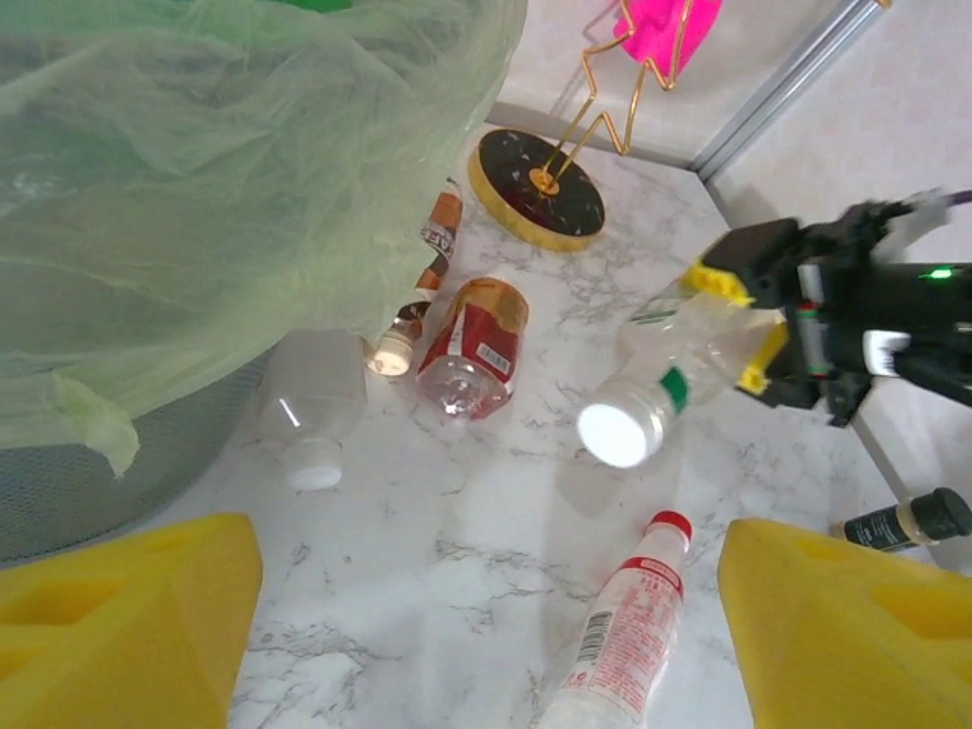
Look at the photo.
**Question:** Relative to the point where the closed fingertips meet, find the position of the label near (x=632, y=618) along the camera axes x right, y down, z forward. Give the answer in cm.
**Answer:** 8.5, 12.0, 24.8

